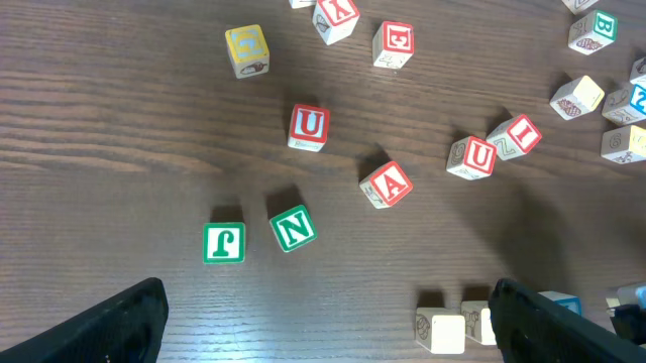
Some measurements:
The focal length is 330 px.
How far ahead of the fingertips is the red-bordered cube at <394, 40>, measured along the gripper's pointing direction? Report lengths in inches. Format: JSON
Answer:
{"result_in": 10.1}
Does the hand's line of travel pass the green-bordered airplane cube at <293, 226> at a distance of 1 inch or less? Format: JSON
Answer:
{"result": false}
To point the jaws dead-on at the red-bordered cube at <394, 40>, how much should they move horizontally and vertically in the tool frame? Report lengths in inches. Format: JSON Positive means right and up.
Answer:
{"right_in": 2.5, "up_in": 2.2}
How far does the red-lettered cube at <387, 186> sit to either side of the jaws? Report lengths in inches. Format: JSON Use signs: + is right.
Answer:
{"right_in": 2.1}
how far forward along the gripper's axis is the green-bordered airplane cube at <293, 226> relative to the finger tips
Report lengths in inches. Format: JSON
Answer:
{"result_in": 5.8}
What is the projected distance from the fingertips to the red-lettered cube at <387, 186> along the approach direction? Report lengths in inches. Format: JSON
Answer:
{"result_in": 7.0}
